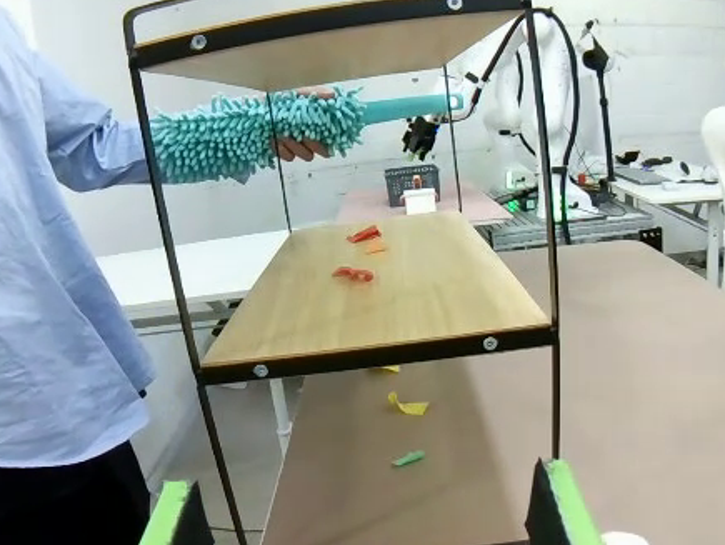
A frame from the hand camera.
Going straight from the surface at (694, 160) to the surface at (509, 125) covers 72 in.
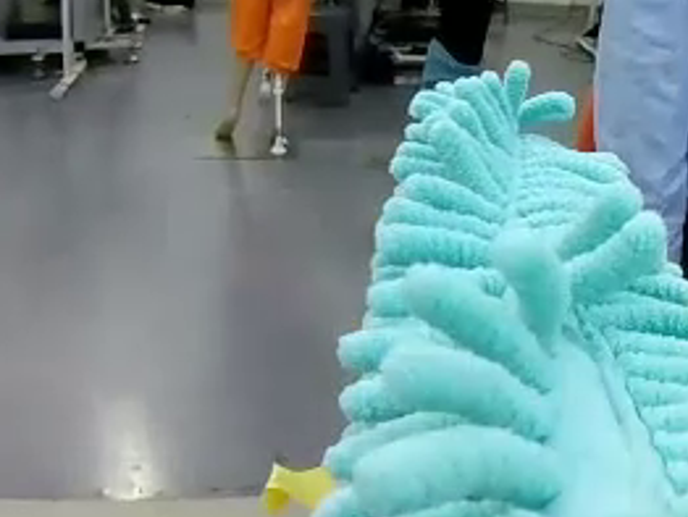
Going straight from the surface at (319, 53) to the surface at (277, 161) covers 38 in.
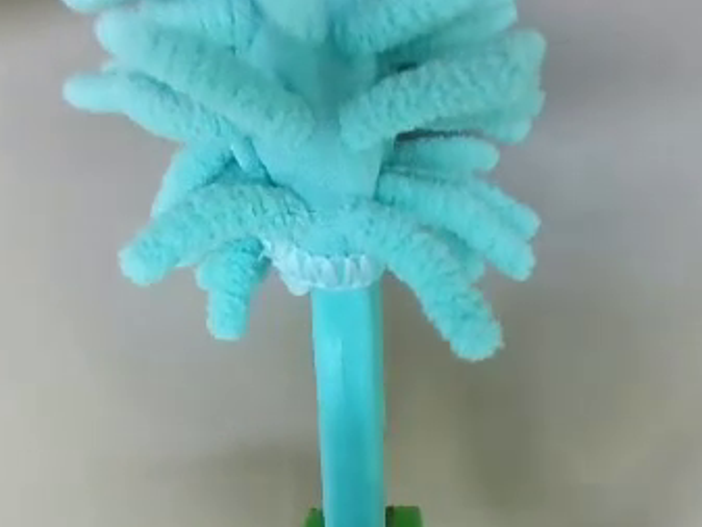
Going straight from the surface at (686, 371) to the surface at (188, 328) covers 5 in.
